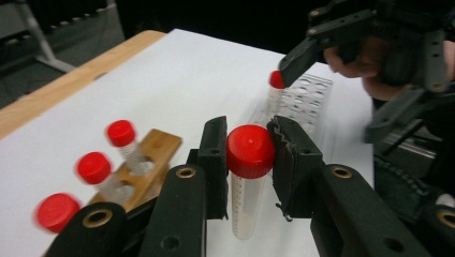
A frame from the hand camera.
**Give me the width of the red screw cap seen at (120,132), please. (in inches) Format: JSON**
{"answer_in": 0.7}

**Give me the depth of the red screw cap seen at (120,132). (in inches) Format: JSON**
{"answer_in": 6.9}

